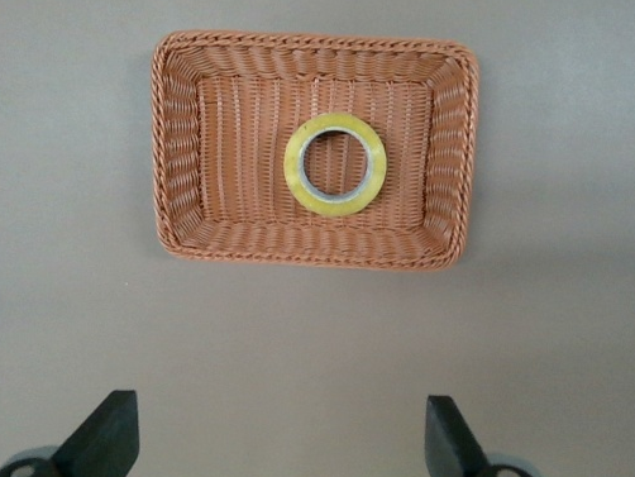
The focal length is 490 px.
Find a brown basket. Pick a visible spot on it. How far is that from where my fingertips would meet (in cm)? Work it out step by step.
Where the fingertips would meet: pixel (283, 422), depth ~ 16.4 cm
Brown basket: pixel (232, 92), depth ~ 57.4 cm
Forward = object depth - fingertip depth = 57.4 - 16.4 = 41.0 cm
Right of the fingertips ~ -8.6 cm
Down from the fingertips ~ -23.1 cm
Total distance = sqrt(forward**2 + right**2 + down**2) = sqrt(41.0**2 + (-8.6)**2 + (-23.1)**2) = 47.8 cm
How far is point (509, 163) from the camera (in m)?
0.583
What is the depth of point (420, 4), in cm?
55.5
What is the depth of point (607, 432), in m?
0.639
